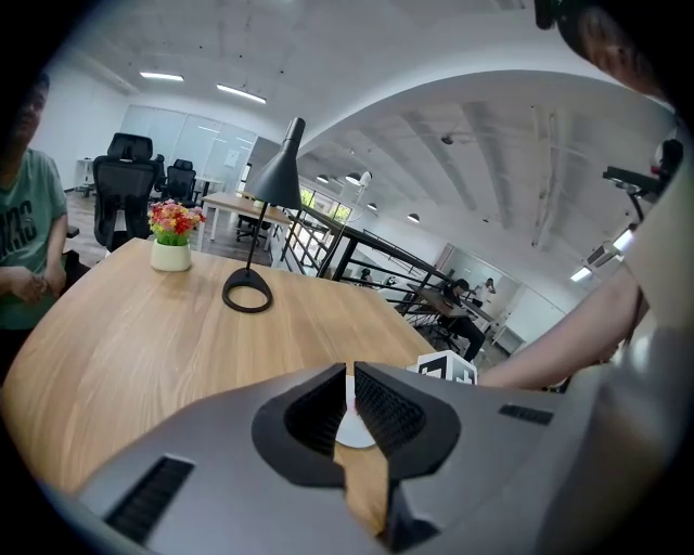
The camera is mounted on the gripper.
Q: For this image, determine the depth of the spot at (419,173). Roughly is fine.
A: 4.0m
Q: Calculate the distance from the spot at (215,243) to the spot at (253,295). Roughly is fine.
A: 2.4m
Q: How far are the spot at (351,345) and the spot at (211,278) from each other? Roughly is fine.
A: 0.5m
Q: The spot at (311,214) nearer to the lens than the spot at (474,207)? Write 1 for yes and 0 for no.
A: 1
